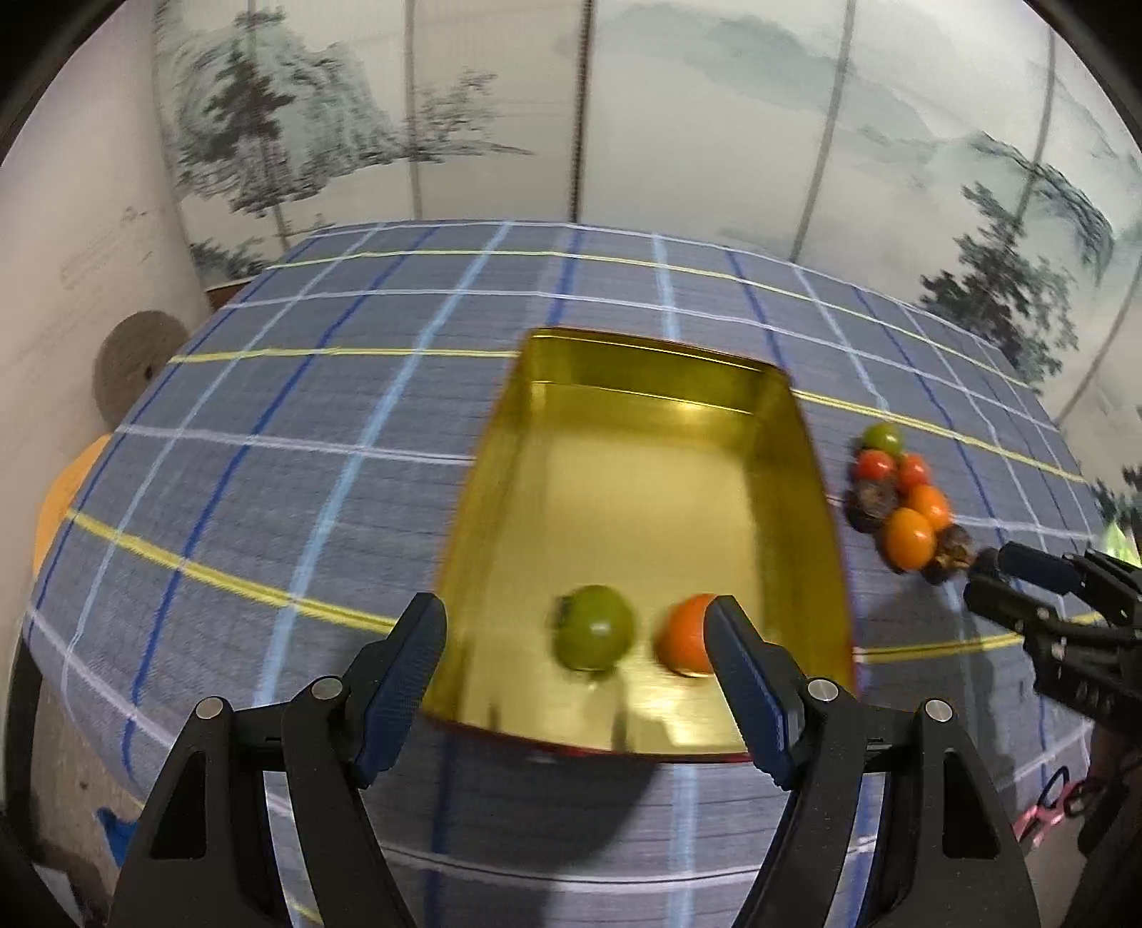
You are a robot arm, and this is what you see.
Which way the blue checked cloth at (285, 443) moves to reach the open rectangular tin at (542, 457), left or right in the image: right.
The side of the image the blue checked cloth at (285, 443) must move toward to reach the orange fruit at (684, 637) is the right.
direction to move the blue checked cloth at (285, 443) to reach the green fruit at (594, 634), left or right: right
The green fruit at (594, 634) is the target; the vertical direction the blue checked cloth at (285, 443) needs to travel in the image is down.
